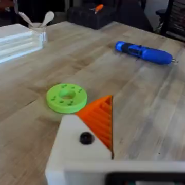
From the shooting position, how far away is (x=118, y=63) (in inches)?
24.94

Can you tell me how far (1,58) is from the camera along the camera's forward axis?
0.561 metres

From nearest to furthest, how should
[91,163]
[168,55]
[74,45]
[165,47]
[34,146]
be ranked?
[91,163], [34,146], [168,55], [74,45], [165,47]

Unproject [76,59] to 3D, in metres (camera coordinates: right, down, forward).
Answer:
(-0.050, -0.109, 0.624)

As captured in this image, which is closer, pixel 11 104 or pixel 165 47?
pixel 11 104

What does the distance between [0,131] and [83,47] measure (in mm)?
446

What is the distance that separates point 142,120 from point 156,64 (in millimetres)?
310

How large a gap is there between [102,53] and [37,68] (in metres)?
0.240

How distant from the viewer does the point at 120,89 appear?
1.669 ft

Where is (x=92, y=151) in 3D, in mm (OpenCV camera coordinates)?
(0, 32, 100)

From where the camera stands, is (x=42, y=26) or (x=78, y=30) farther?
(x=78, y=30)

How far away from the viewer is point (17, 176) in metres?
0.295

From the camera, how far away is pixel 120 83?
53.1 centimetres

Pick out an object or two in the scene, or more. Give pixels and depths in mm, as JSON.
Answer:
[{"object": "cream holder", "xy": [5, 43], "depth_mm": 576}, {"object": "blue screwdriver", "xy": [145, 52], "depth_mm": 647}, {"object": "green disc", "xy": [66, 97], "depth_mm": 446}]

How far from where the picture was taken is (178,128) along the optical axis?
0.407 metres

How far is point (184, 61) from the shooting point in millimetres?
706

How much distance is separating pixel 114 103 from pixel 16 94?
23.2 centimetres

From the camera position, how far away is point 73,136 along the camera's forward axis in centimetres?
11.3
